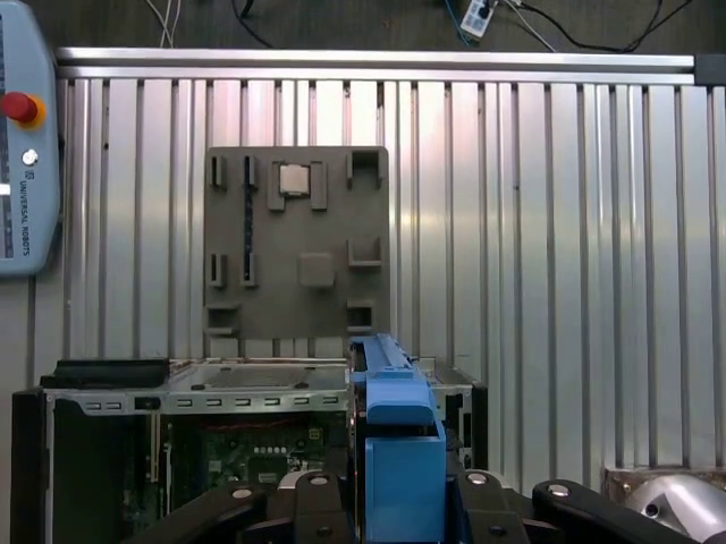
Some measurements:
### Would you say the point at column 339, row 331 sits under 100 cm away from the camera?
Yes

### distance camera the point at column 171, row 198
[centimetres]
51.8 cm

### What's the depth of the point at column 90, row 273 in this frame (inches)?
20.1 in

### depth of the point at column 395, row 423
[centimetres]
12.5 cm

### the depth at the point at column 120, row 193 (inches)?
20.3 in

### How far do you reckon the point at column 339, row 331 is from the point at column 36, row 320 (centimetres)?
34.6 cm

